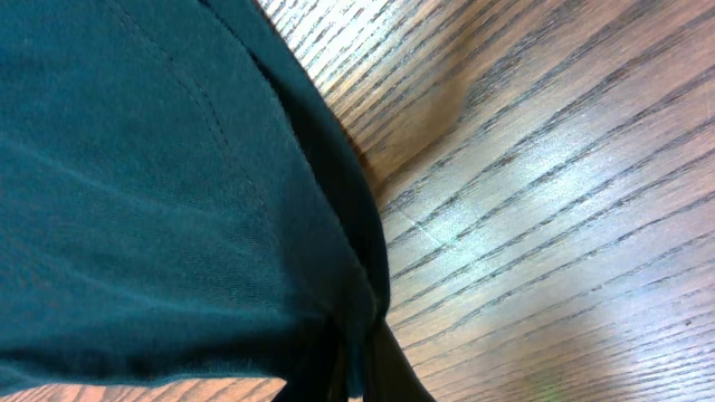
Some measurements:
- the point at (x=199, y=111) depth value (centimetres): 10
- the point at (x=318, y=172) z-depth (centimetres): 11
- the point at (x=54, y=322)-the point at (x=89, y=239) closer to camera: point at (x=89, y=239)
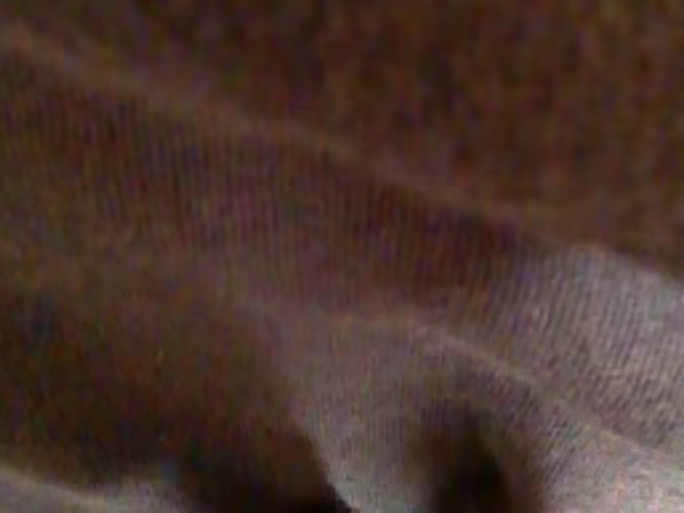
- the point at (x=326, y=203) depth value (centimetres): 7
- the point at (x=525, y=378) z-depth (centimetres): 8
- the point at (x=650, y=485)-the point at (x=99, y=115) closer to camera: point at (x=99, y=115)
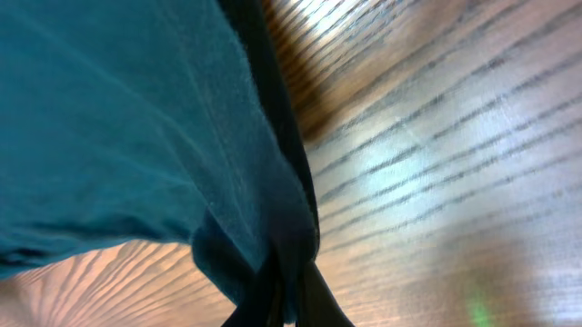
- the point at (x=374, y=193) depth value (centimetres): 12
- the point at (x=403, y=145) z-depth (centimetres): 11
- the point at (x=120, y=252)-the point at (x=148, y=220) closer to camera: point at (x=148, y=220)
